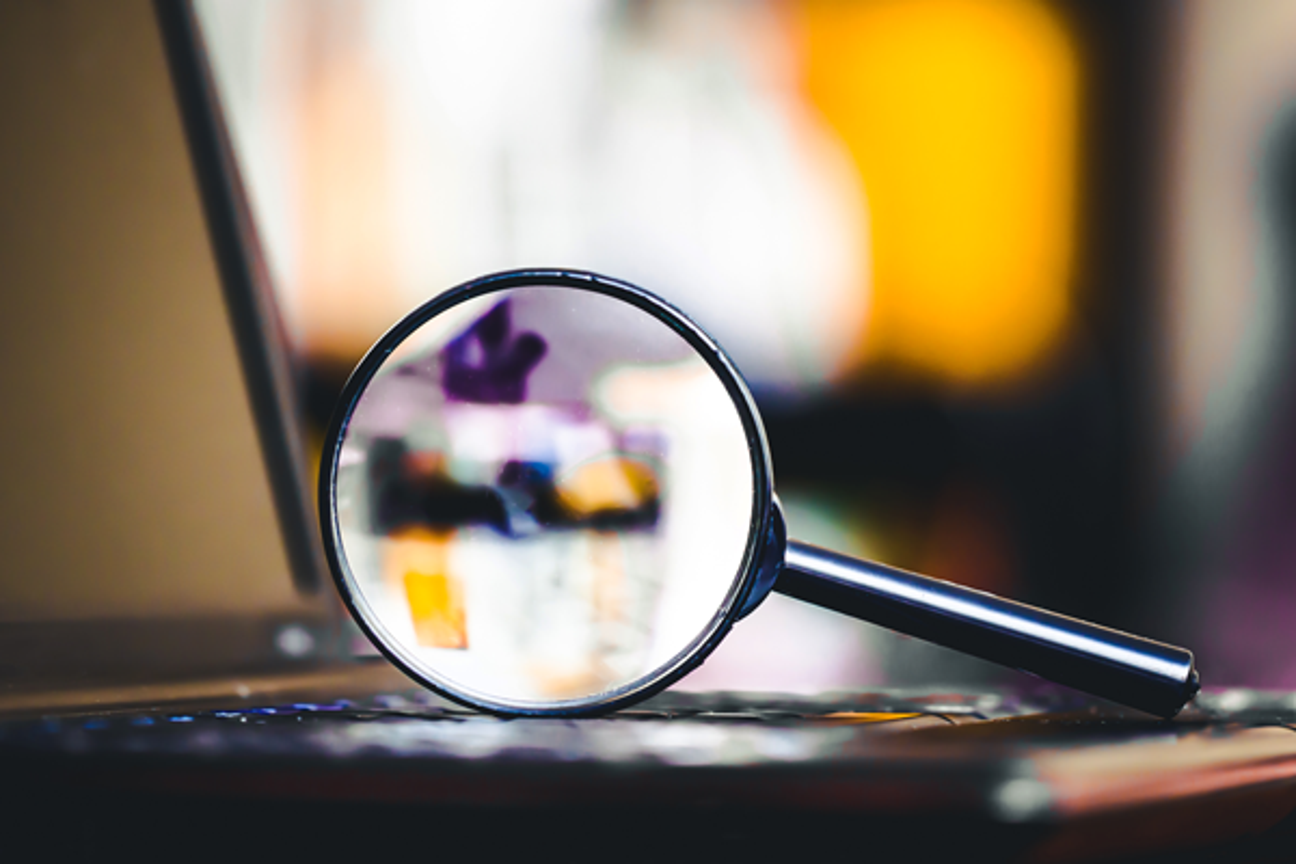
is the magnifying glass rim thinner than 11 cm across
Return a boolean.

true

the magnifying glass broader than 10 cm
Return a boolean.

false

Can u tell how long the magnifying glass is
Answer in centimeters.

approximately 14.9 cm

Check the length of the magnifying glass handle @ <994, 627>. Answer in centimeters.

approximately 6.6 cm

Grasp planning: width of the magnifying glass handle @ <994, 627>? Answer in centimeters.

approximately 0.9 cm

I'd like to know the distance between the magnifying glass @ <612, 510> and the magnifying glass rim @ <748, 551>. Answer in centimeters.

approximately 3.3 cm

